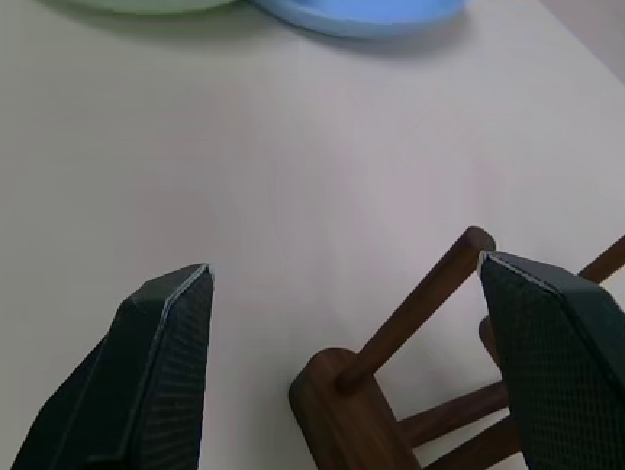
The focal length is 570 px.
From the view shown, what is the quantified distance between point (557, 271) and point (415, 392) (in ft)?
0.452

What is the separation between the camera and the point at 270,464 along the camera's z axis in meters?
0.179

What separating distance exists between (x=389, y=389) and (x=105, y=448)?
0.540 ft

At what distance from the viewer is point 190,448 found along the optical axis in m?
0.080

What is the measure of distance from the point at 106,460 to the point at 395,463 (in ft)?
0.450

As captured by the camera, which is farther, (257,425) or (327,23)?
(327,23)

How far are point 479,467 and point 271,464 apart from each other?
0.066 metres

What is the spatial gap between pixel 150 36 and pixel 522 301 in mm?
252

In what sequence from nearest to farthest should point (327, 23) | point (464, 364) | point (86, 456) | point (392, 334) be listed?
point (86, 456), point (392, 334), point (464, 364), point (327, 23)

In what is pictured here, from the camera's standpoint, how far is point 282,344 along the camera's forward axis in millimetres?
207

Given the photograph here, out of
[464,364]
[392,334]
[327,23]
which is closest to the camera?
[392,334]

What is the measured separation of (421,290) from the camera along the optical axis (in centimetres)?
15.3

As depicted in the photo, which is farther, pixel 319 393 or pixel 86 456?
pixel 319 393

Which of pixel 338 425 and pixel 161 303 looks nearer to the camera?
pixel 161 303

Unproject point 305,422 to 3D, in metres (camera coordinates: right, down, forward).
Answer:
(-0.002, 0.061, 0.186)

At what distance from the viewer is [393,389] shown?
0.212m

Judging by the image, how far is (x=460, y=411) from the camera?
21.3 cm

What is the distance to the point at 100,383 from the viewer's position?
6.5cm

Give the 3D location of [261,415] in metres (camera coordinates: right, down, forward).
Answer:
(-0.017, 0.060, 0.189)

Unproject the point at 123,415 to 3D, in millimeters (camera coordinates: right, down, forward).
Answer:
(-21, 20, 62)

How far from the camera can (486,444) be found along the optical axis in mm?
140

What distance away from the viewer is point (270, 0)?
0.317 meters
